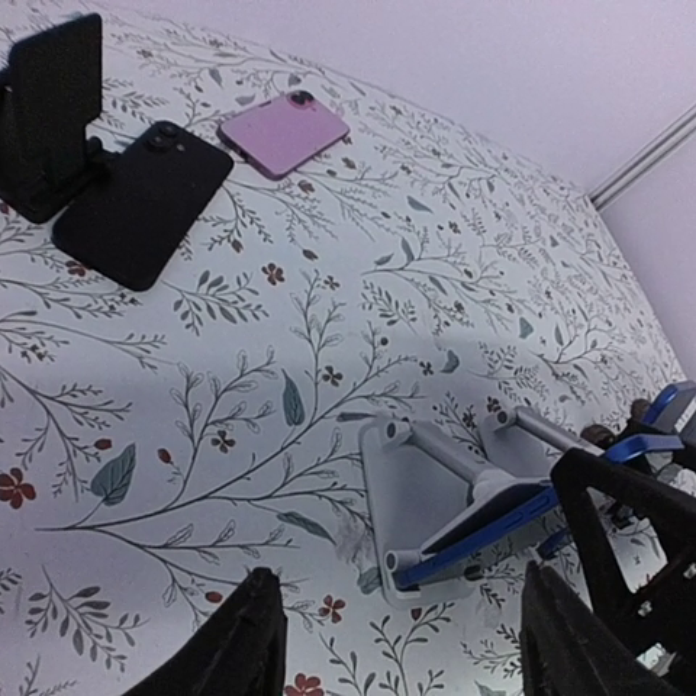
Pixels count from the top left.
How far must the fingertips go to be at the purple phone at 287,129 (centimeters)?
40.0 centimeters away.
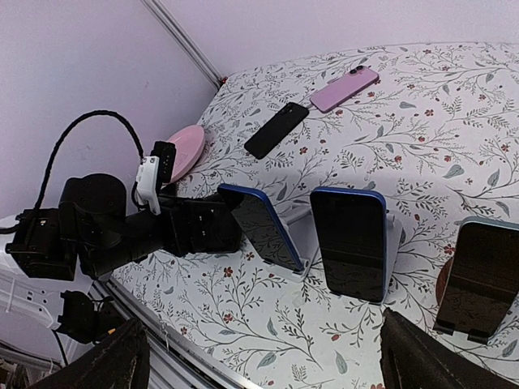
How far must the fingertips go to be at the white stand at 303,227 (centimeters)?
31.7 centimeters away.
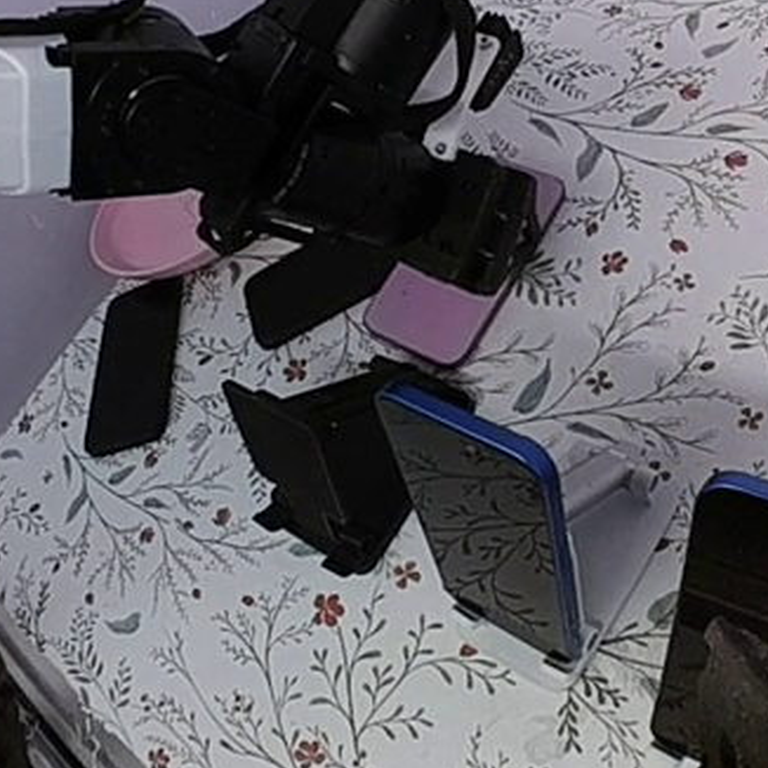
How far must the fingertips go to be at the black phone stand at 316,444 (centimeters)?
25.1 centimeters away.
